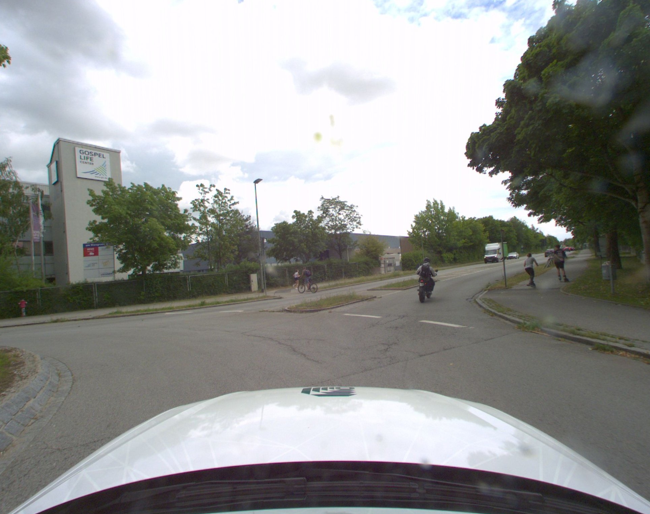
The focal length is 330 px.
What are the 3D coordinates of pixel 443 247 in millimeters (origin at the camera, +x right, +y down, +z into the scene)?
(20688, -1680, 56985)

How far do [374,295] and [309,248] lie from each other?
58.5 ft

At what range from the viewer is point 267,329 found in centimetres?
889

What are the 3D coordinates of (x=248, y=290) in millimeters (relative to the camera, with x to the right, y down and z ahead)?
(-6554, 2798, 27610)

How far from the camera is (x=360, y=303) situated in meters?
14.1

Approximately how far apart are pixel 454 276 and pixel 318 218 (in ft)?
46.8

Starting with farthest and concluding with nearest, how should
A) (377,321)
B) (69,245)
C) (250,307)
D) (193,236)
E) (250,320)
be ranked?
1. (69,245)
2. (193,236)
3. (250,307)
4. (250,320)
5. (377,321)

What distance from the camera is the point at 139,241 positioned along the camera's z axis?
2140 centimetres

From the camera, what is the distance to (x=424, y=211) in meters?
59.4

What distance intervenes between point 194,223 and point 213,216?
5.05m

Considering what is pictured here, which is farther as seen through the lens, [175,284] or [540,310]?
[175,284]

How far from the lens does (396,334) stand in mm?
7115

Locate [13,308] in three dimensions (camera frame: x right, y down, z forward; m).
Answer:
(-19.13, 3.14, 19.86)

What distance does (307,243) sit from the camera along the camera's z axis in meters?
32.6

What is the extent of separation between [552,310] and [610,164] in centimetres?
596

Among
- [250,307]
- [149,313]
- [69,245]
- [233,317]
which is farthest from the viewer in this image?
[69,245]

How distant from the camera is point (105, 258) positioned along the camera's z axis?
882 inches

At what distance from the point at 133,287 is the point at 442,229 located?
1933 inches

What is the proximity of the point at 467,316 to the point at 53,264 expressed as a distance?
44.9m

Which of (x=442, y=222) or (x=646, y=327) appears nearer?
(x=646, y=327)

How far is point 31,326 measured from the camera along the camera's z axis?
15390 millimetres

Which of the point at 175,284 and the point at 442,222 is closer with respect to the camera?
the point at 175,284

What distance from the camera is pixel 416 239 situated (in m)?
58.4
